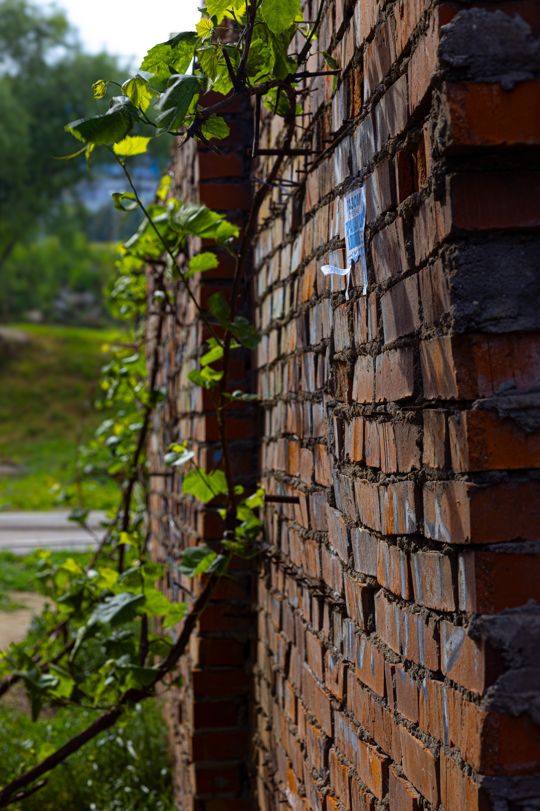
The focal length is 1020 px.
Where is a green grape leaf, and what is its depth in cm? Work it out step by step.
Location: (106, 123)
Edge pixels: (75, 136), (136, 111)
Apparent size = √((136 - 75)² + (136 - 111)²) = 66 px
Physical size ≈ 8.5 cm
Distance = focal length · physical size / apparent size = 1020 · 8.5 / 66 = 131.4 cm
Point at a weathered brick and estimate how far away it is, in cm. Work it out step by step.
Location: (401, 309)
Edge pixels: (393, 340), (409, 276)
Apparent size = √((409 - 393)² + (340 - 276)²) = 66 px
Physical size ≈ 7.6 cm
Distance = focal length · physical size / apparent size = 1020 · 7.6 / 66 = 117.5 cm
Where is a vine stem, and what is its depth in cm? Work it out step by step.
Location: (234, 294)
Edge pixels: (227, 528), (286, 83)
Apparent size = √((286 - 227)² + (528 - 83)²) = 449 px
Physical size ≈ 76.1 cm
Distance = focal length · physical size / apparent size = 1020 · 76.1 / 449 = 172.9 cm
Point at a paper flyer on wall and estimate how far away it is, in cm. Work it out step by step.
Location: (353, 237)
Edge pixels: (347, 300), (360, 186)
Apparent size = √((360 - 347)² + (300 - 186)²) = 115 px
Physical size ≈ 14.8 cm
Distance = focal length · physical size / apparent size = 1020 · 14.8 / 115 = 131.3 cm
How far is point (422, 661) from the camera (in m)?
1.123
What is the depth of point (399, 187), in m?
1.170
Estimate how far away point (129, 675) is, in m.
1.921
